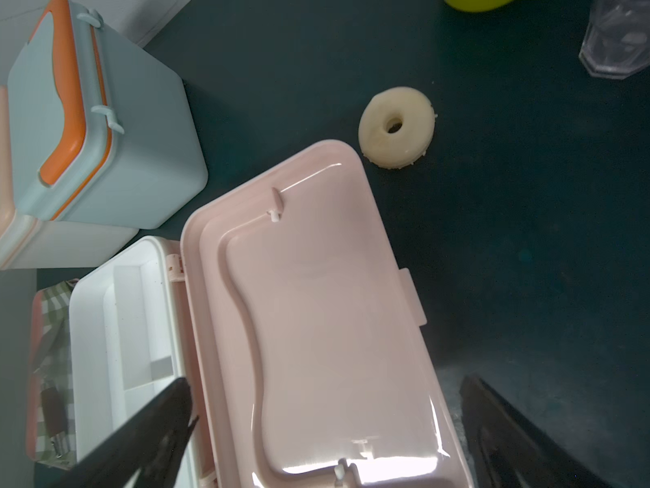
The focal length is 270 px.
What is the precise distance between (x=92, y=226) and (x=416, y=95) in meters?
0.463

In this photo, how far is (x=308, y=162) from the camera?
19.4 centimetres

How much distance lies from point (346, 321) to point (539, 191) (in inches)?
7.10

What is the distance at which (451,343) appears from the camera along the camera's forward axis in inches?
9.36

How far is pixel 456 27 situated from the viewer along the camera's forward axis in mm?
256

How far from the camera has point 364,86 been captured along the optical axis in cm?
29.3

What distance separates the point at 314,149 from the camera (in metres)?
0.189

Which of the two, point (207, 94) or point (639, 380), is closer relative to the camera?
point (639, 380)

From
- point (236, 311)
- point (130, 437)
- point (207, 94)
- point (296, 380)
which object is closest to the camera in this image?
point (130, 437)

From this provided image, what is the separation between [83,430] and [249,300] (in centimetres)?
22.5

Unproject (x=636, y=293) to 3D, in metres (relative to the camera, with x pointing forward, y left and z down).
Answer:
(0.191, -0.212, 0.031)

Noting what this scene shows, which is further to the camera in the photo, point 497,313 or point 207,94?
point 207,94

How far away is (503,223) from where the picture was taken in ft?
0.748

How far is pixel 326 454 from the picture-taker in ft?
0.603

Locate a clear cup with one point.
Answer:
(633, 37)

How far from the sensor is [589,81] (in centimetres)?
21.0

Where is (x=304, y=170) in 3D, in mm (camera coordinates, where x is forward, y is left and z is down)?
(198, 15, -50)

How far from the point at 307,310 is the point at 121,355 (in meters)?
0.189
